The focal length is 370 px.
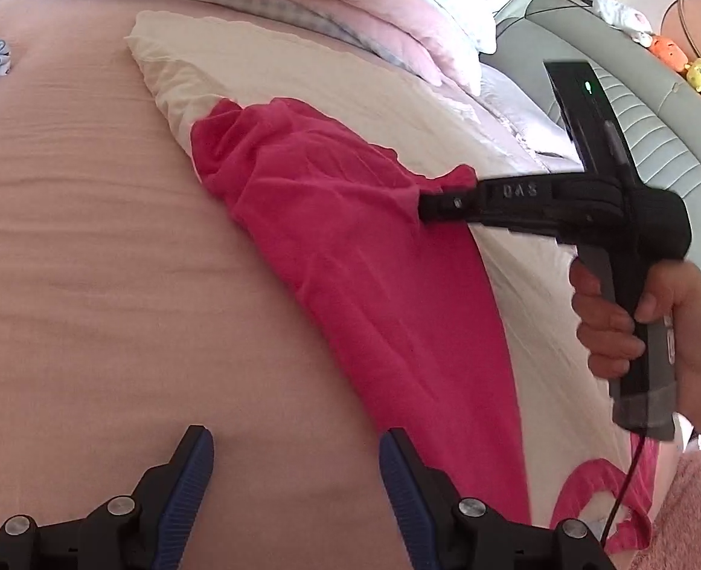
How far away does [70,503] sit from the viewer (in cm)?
6.8

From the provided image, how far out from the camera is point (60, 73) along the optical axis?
193 millimetres

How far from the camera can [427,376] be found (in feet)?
0.437

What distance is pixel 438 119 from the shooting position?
0.443m

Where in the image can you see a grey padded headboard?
(649,123)

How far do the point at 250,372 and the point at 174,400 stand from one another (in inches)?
1.12

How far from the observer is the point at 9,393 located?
0.076 m

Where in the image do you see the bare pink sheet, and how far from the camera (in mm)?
(28, 317), 93 mm

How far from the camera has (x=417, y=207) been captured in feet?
0.617

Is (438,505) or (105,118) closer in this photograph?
(438,505)

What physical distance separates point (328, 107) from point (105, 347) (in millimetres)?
270

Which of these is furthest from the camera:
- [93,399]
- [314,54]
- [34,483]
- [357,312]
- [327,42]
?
[327,42]

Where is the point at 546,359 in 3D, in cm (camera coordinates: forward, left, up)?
(21.6, -12.9, -4.3)

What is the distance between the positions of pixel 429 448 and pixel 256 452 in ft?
0.188

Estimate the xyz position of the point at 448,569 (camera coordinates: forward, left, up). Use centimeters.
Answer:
(5.1, -2.0, -4.9)

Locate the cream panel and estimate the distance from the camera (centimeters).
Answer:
(264, 68), 31.1 centimeters

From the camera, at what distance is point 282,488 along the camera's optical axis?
0.102m

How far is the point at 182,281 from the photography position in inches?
5.19

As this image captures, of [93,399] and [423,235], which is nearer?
[93,399]

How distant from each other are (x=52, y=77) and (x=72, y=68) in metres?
0.025
